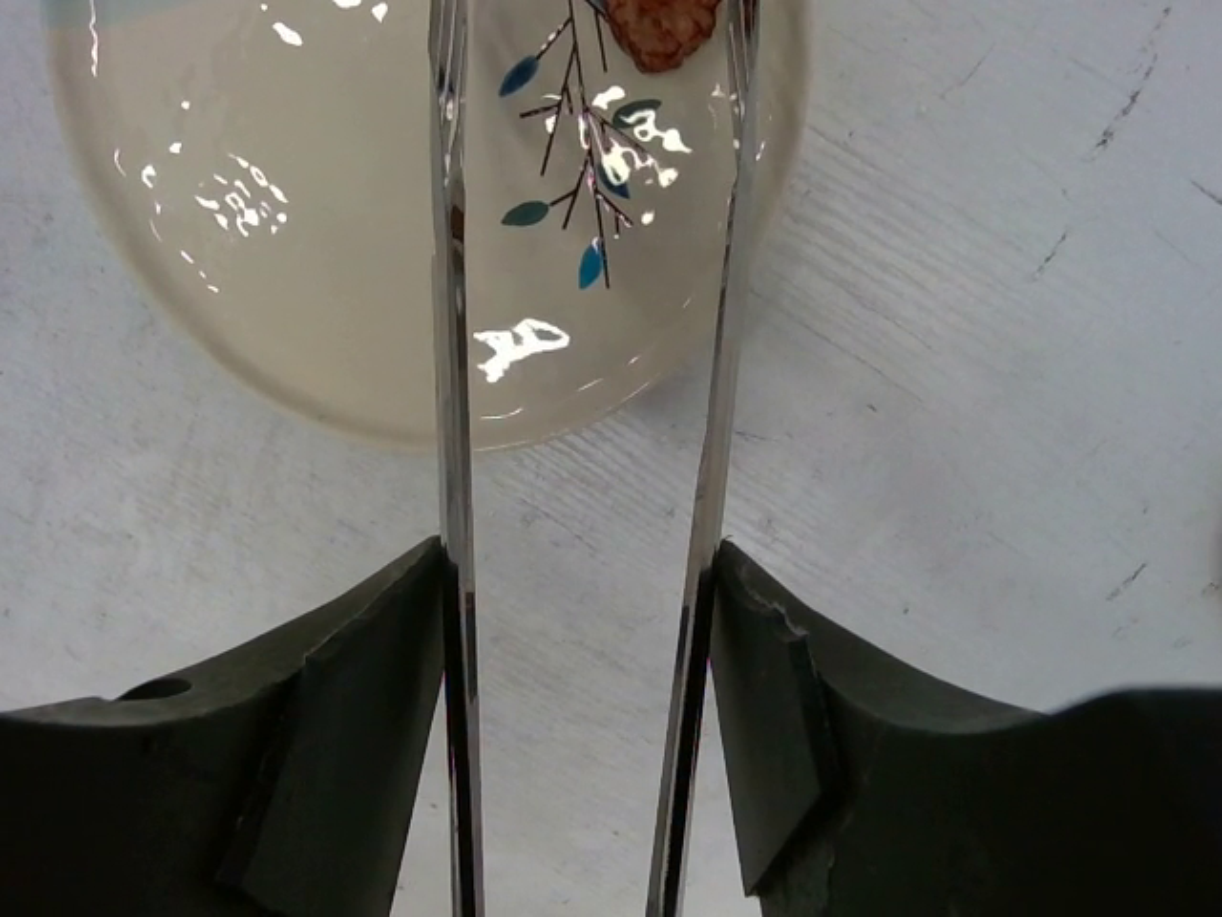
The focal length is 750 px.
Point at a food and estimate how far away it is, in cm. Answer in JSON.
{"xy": [659, 33], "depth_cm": 18.9}
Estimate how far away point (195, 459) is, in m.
0.258
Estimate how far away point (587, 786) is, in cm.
28.1
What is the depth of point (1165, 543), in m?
0.222
